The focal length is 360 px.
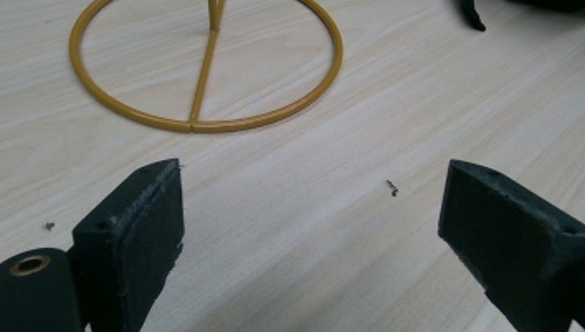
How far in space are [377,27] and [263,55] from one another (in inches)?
3.49

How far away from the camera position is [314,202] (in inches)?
6.28

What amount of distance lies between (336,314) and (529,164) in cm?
13.3

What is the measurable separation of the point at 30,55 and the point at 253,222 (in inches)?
6.33

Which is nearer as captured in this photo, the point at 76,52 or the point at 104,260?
the point at 104,260

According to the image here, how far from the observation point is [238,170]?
0.539 feet

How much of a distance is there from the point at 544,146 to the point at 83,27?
0.895 feet

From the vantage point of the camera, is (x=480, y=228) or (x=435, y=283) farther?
(x=435, y=283)

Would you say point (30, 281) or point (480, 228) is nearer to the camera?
point (30, 281)

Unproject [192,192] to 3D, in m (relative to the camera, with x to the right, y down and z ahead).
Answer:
(-0.044, 0.011, 0.155)

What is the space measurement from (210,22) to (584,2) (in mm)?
291

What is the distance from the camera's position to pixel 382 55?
0.754ft

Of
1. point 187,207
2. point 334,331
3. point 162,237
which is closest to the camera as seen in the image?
point 162,237

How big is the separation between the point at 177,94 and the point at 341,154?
9.1cm

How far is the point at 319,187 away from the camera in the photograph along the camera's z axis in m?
0.165

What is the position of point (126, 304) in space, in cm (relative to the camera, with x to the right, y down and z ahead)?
(-3.1, 2.6, 6.7)

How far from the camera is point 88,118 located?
0.561ft

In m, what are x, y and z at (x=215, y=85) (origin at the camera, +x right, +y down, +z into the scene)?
(-0.043, -0.045, 0.196)

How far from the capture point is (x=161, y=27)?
22.1 cm

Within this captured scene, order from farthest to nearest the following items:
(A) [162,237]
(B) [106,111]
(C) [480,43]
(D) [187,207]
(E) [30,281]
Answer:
(C) [480,43] > (B) [106,111] > (D) [187,207] > (A) [162,237] > (E) [30,281]

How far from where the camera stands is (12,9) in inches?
8.45

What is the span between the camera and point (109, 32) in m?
0.212

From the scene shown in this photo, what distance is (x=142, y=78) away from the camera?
0.192m
